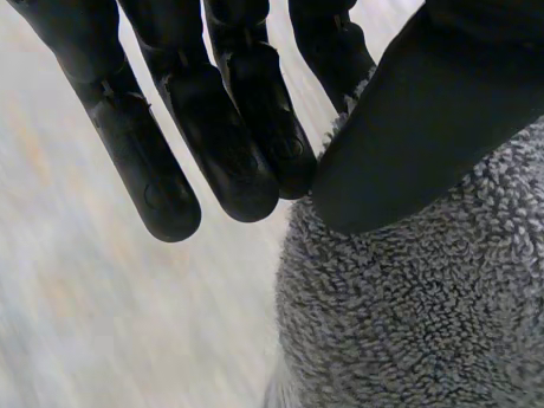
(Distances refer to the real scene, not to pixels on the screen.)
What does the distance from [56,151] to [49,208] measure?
0.07 metres

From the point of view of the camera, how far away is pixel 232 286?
23.06 inches

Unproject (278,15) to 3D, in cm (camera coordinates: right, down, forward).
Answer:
(1.0, -26.0, 65.5)

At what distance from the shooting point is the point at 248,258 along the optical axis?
594 mm

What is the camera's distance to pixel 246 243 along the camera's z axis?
597mm

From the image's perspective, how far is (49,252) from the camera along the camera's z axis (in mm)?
573

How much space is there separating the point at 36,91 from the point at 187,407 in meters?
0.43

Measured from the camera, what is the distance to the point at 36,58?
0.61 m

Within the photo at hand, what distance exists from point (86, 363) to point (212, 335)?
0.489 ft

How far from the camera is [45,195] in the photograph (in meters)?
0.58

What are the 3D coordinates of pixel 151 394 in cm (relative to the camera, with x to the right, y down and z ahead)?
(-14.4, 22.9, 55.6)

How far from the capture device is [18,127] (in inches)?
23.40

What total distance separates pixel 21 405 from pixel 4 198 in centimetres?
24.4

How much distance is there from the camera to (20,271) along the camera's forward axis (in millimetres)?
567

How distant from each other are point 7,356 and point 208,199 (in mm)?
296

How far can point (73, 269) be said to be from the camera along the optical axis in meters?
0.57

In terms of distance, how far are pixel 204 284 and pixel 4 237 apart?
24.2cm

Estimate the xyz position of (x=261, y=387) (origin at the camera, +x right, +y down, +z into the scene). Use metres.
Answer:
(-0.012, 0.229, 0.570)
